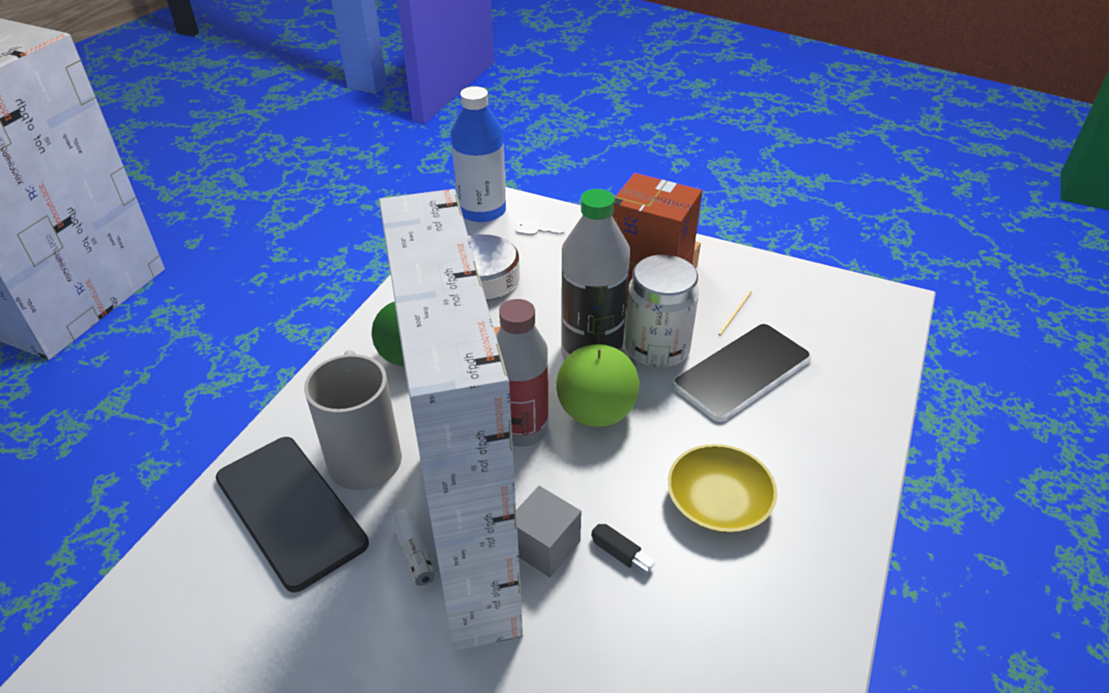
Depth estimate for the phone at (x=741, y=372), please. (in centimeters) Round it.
Depth: 82 cm.
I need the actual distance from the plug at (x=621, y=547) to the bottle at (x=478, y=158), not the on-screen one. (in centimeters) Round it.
Best guess: 50 cm.
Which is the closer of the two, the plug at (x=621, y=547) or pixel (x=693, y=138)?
The plug at (x=621, y=547) is closest.
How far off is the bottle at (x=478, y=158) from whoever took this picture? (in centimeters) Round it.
Roughly 97 cm from the viewpoint.
